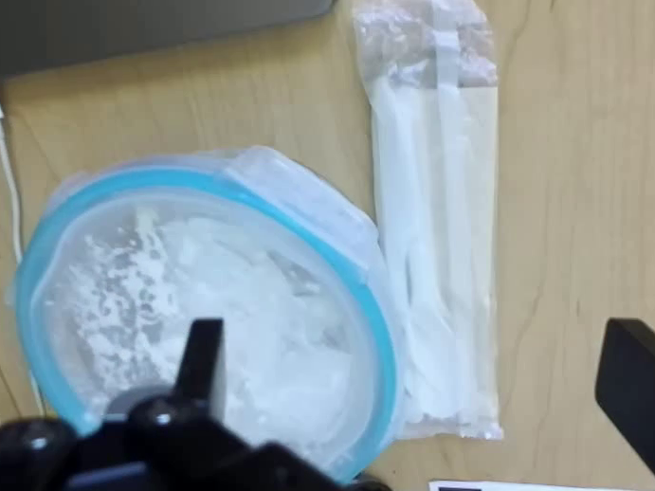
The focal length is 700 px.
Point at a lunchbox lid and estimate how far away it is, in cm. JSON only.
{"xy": [227, 254], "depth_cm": 25.8}
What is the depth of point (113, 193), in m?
0.252
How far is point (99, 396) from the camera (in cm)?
30.9
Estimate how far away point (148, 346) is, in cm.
29.1
